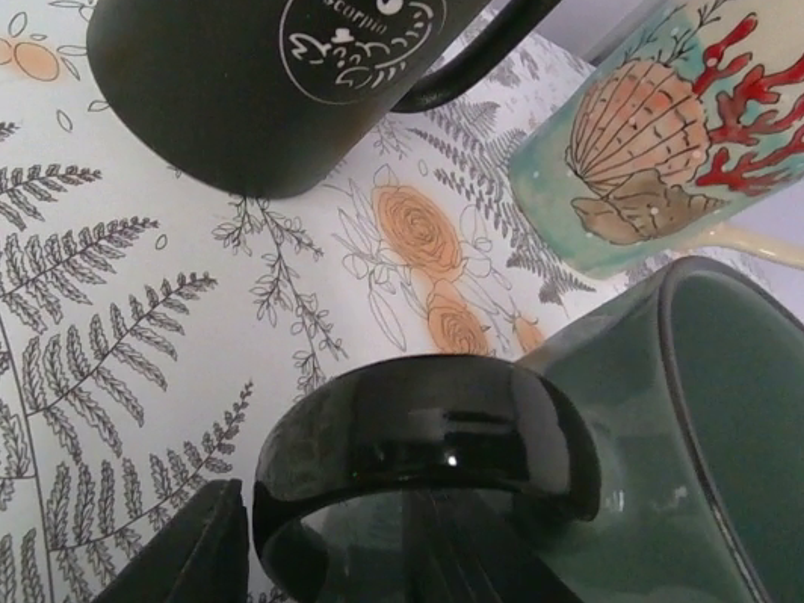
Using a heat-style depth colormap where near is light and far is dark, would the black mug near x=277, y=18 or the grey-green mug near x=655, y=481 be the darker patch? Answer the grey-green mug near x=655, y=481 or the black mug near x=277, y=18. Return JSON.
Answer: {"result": "the black mug"}
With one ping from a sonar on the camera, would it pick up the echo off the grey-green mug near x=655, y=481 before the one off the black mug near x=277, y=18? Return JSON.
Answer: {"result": "yes"}
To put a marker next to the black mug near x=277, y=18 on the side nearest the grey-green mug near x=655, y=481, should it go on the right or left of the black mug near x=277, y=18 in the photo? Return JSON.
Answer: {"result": "right"}
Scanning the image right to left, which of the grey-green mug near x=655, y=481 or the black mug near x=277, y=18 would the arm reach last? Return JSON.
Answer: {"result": "the black mug"}
